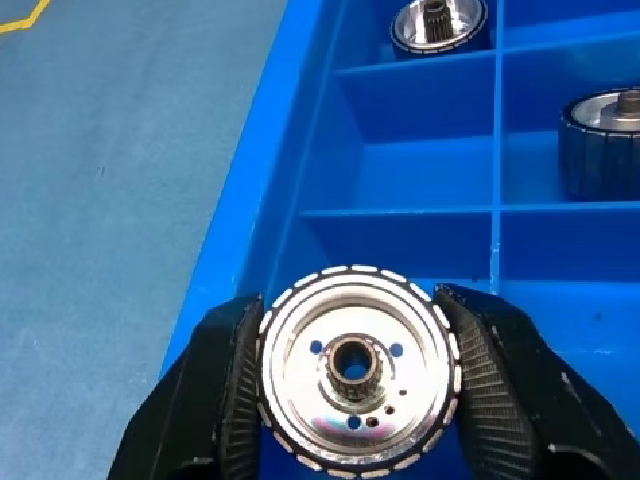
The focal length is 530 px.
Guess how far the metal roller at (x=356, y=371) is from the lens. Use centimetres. 9.7 cm
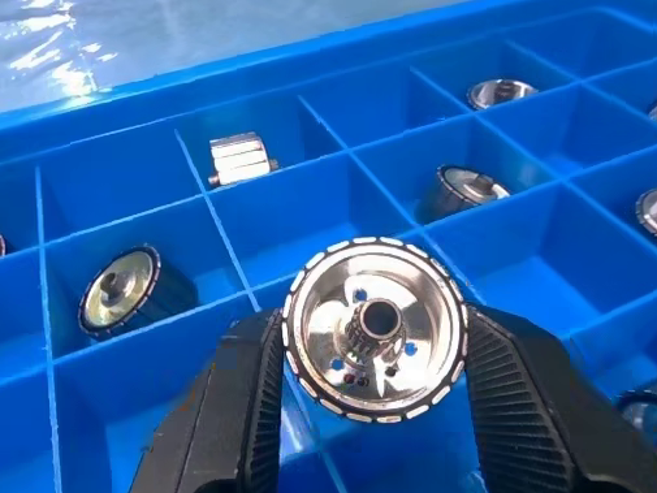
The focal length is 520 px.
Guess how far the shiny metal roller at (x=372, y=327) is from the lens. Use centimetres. 9.1 cm
